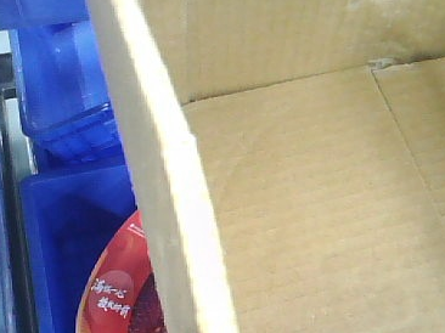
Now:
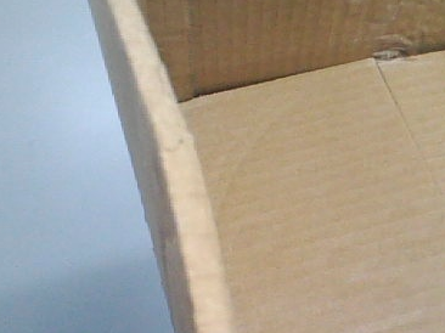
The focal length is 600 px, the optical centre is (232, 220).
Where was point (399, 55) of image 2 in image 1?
[393, 62]
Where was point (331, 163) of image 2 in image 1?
[327, 169]
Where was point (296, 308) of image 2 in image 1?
[291, 313]
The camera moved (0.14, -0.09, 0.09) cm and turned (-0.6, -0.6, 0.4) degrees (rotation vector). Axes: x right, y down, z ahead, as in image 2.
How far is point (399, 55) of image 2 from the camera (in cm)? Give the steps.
In image 1: (393, 62)
Lens distortion: small
Corrected for the turn = (393, 62) rotated by (0.6, 0.6, -0.4) degrees = (399, 54)
Parallax in y = 54 - 55 = -1 px, too small to triangulate
Depth by eye ≈ 35.8 cm
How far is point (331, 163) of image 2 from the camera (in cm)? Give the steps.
In image 1: (327, 169)
Lens distortion: small
Corrected for the turn = (327, 169) rotated by (0.6, 0.6, -0.4) degrees = (333, 162)
Parallax in x = 333 - 331 = 2 px, too small to triangulate
Depth by eye ≈ 32.9 cm
